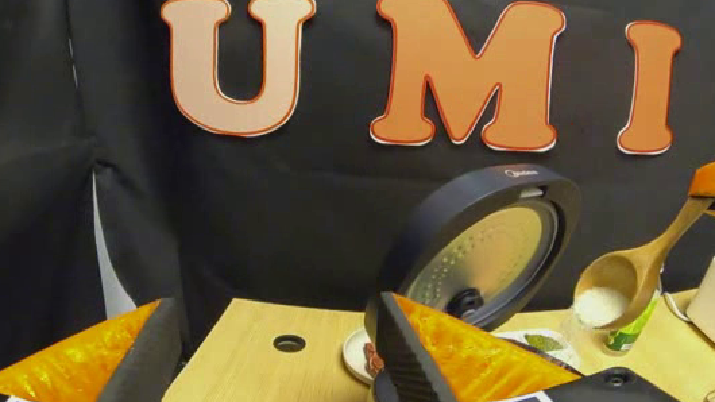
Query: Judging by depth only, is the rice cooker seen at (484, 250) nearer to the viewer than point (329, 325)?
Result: yes
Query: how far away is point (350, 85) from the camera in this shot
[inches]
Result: 29.7 in
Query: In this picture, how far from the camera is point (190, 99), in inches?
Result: 31.5 in
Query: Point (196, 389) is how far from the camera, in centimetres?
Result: 56.4 cm
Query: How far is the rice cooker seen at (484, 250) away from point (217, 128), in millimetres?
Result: 611 mm
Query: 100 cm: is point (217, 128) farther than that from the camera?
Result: no
